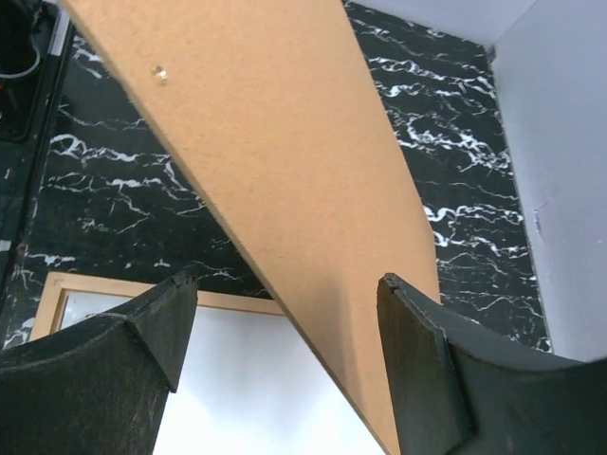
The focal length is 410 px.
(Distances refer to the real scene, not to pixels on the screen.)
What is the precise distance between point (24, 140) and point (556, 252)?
756 millimetres

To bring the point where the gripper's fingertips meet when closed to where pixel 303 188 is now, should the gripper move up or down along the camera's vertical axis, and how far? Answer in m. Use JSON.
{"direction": "up", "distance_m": 0.035}

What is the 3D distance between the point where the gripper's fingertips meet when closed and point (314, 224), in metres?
0.028

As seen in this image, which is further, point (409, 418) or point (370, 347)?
point (370, 347)

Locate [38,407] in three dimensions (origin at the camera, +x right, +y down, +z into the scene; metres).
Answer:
(-0.039, 0.026, 0.060)

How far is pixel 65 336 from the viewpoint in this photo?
85mm

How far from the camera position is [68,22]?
0.514m

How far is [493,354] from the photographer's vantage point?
0.236ft

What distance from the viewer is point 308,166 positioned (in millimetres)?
173

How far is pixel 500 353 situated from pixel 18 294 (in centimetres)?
45.0

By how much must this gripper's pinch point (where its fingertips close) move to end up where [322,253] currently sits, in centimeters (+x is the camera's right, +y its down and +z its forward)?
(1.5, -0.9, 1.6)

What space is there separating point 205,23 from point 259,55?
32 millimetres

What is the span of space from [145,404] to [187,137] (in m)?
0.067

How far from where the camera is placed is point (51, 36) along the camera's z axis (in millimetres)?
501

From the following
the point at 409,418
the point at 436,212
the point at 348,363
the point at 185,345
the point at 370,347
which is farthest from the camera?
the point at 436,212

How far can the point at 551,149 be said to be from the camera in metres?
0.688

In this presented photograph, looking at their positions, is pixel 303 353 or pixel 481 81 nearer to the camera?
pixel 303 353

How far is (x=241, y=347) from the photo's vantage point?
1.484 ft

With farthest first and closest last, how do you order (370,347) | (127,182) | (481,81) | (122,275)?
(481,81) → (127,182) → (122,275) → (370,347)

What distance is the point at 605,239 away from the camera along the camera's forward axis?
58.8cm

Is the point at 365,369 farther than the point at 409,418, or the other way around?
the point at 365,369

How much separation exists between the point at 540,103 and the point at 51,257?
78.1 centimetres

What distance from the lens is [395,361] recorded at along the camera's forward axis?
11.9cm

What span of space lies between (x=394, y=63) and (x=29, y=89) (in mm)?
541

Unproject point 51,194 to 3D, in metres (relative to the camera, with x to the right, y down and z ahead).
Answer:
(-0.269, -0.035, 0.437)

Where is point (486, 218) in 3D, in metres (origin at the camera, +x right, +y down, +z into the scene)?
(0.294, -0.015, 0.660)

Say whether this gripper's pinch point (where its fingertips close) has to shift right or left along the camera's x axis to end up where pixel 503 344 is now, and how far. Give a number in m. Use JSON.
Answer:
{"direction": "right", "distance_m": 0.047}
